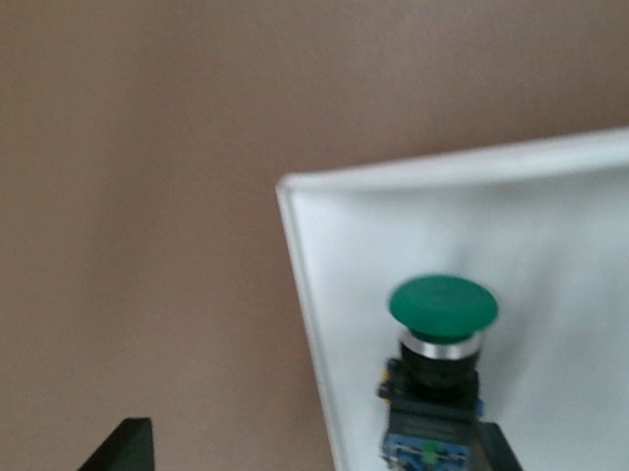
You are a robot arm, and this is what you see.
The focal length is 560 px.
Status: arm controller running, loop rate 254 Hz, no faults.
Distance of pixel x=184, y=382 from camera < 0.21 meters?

No

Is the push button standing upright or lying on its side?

It is upright, with its cap facing up.

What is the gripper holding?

Nothing that can be seen.

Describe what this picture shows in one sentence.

A green mushroom-shaped push button with a metal collar and dark base sits in front of a white tray-like surface, against a plain brown background.

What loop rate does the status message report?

The reported loop rate is 254 Hz.

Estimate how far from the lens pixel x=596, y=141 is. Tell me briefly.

0.240 meters.

